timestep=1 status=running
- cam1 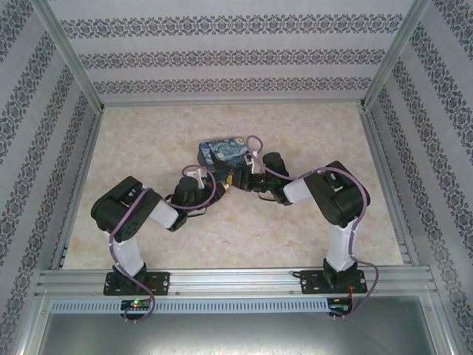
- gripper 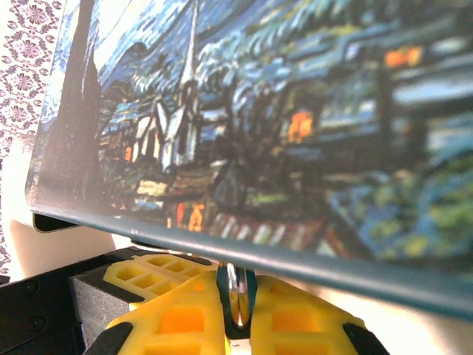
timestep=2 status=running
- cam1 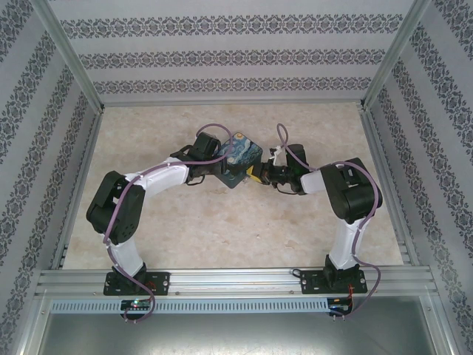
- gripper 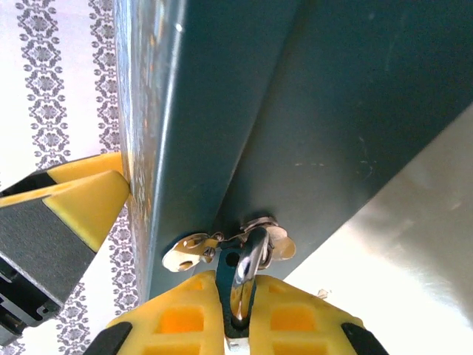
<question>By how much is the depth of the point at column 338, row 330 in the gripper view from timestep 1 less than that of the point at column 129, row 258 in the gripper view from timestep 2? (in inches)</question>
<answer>26.6</answer>
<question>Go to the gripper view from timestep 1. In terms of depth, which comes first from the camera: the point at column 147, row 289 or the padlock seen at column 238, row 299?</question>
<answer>padlock seen at column 238, row 299</answer>
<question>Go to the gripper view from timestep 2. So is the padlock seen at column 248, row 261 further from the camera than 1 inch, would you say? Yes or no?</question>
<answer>yes</answer>
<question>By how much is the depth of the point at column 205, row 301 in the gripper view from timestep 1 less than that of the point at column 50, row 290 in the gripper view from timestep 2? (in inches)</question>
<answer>2.7</answer>
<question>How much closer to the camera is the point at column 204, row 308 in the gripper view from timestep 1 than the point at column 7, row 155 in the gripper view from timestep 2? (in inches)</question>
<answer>21.2</answer>
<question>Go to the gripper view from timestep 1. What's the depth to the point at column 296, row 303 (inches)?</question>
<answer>2.8</answer>
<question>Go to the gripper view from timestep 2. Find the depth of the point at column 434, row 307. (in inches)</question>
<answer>3.4</answer>
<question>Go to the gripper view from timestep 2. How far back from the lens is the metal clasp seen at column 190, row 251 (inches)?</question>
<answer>3.4</answer>
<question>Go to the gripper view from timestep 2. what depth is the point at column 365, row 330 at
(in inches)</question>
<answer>2.4</answer>
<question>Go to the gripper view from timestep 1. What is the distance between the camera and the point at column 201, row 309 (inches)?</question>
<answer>2.8</answer>
